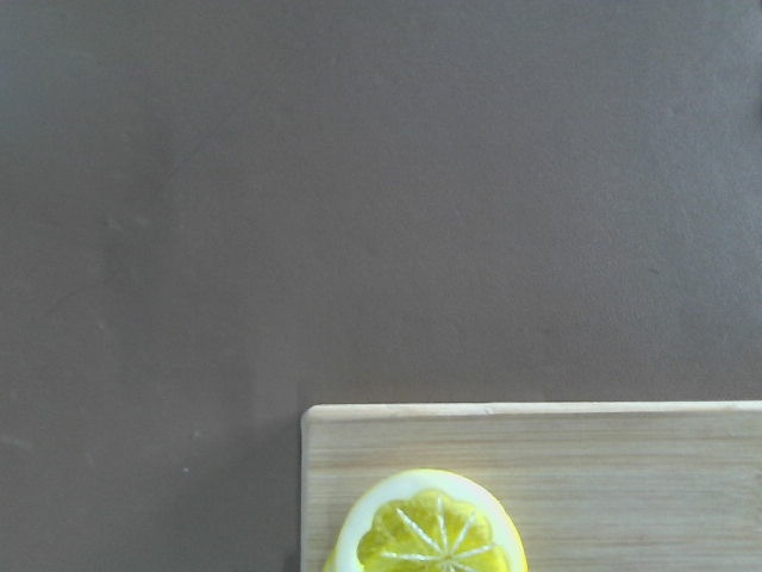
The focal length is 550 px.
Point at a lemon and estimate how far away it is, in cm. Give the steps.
Pixel: (426, 518)
Opposite edges: (345, 520), (510, 520)
Size in the image = 510 - 345 = 165 px
Actual size ≈ 5.1 cm
Depth = focal length * actual size / size in the image = 550 * 5.1 / 165 = 17.0 cm
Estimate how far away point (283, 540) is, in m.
0.205
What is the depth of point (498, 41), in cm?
21.9
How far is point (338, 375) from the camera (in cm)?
21.0
